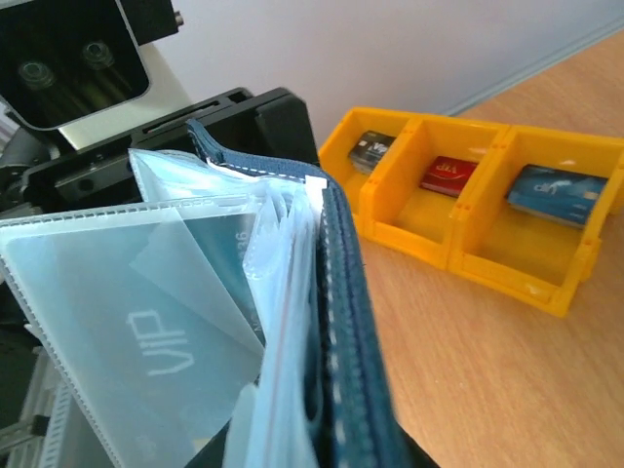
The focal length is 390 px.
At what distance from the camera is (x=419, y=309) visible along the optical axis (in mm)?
452

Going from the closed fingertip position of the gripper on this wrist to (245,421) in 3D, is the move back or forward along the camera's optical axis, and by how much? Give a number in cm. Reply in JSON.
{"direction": "back", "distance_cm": 3.6}

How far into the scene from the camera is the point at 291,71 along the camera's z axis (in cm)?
56.4

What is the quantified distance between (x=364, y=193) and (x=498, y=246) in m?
0.169

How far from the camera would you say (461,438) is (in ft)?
1.196

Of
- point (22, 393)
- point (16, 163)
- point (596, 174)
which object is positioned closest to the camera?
point (16, 163)

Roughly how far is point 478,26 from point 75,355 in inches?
25.62

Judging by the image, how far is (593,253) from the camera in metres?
0.337

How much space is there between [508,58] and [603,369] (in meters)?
0.488

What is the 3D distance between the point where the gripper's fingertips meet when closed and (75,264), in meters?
0.073

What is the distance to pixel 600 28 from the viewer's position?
584 millimetres

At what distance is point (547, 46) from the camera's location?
1.998ft

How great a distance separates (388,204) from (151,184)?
411 mm

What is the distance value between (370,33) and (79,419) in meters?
0.738

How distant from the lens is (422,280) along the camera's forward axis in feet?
1.544

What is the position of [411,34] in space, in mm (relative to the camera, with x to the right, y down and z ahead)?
(150, -287, 556)

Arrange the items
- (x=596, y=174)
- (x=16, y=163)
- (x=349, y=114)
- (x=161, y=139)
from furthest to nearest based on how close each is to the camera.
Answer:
(x=349, y=114) > (x=596, y=174) > (x=16, y=163) > (x=161, y=139)

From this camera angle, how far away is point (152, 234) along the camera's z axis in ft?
0.354

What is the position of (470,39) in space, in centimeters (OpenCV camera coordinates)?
(24.5, -29.2, 57.8)

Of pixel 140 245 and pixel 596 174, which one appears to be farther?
pixel 596 174

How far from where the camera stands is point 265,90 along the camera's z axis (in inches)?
22.71

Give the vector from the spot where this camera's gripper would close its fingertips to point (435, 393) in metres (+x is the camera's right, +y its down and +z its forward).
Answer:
(0.131, 0.135, 0.301)

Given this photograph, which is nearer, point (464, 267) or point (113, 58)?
point (113, 58)

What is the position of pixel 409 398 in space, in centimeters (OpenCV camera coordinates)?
(10.7, 17.8, 40.5)

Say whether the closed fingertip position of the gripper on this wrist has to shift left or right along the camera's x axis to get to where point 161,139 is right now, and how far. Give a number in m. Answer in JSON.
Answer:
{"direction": "left", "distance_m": 0.057}

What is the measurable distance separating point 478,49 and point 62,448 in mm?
894
